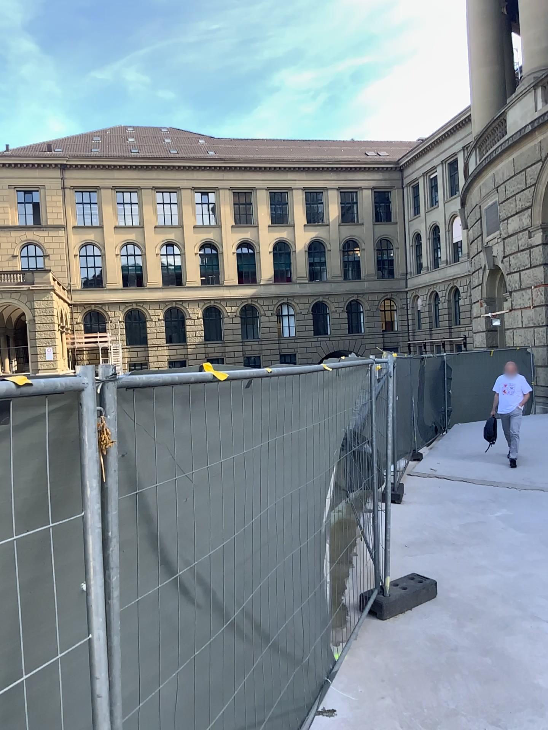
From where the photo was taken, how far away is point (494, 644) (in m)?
4.04

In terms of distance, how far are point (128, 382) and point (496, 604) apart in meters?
4.01

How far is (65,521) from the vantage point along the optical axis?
1.59 meters

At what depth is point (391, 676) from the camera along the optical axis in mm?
3711

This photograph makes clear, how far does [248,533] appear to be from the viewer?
3.04m

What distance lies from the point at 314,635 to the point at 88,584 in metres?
2.49

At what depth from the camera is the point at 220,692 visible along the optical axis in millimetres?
2578

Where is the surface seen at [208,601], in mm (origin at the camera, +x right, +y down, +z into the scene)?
(-248, 944, 2340)

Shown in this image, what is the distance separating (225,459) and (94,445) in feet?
3.26

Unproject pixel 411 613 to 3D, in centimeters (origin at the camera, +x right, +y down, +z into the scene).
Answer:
(103, 191, 453)

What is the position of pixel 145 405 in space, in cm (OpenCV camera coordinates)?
(-38, 14, 182)

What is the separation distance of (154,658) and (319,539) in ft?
7.99

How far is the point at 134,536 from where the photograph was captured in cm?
201

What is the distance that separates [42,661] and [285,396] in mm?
1576

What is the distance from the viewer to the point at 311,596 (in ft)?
12.1

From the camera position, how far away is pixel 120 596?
1.95 m

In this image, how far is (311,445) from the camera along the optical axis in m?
3.82
